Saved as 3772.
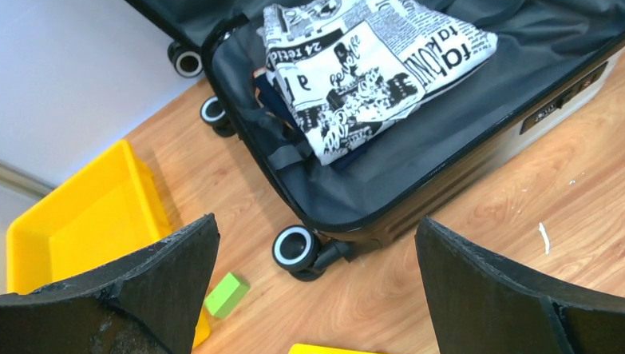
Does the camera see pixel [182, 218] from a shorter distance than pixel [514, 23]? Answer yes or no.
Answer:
No
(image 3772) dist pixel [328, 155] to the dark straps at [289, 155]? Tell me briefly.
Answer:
Around 4.7 centimetres, point to point.
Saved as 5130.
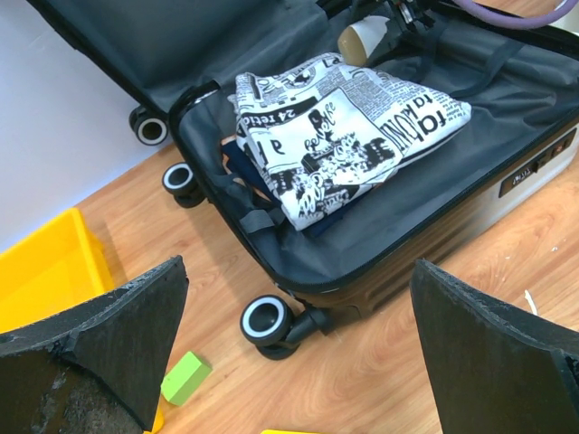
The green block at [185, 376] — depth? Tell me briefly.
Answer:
About 41.5 centimetres from the camera.
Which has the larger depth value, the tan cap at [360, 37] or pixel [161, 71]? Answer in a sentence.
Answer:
That's pixel [161, 71].
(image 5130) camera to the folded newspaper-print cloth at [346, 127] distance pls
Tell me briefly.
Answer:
About 45.8 centimetres.
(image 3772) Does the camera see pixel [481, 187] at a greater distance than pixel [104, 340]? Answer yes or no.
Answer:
Yes
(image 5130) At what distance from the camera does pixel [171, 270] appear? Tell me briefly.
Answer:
Around 13.1 centimetres.
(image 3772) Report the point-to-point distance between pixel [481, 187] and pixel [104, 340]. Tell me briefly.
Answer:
Looks like 40.3 centimetres.
